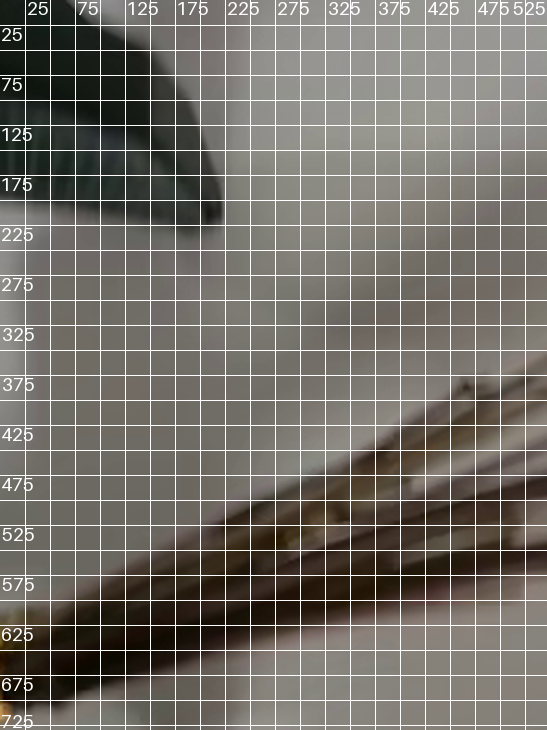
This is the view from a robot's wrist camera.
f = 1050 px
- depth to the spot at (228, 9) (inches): 4.1
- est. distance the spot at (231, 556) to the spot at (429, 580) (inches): 0.7
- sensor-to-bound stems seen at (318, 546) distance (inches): 3.5
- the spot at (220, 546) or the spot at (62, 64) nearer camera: spot at (62, 64)
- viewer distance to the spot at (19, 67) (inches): 2.7
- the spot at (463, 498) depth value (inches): 3.4
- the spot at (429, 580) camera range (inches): 3.5
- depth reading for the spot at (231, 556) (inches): 3.7
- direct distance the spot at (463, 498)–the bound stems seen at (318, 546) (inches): 0.5
